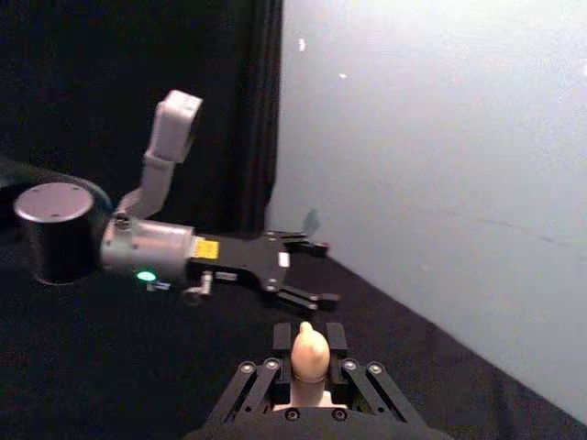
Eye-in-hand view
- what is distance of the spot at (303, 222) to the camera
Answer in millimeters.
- Around 883 mm.
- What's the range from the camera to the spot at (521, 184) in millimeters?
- Around 433 mm.
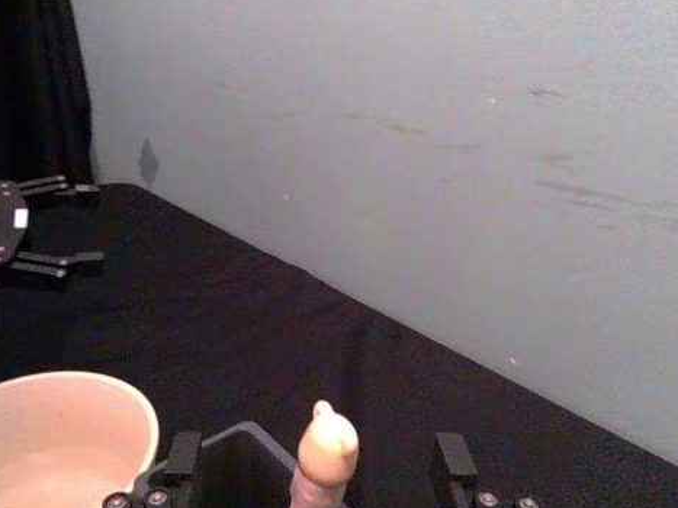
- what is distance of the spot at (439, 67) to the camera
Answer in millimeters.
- Around 445 mm.
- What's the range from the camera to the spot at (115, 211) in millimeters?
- Around 799 mm.
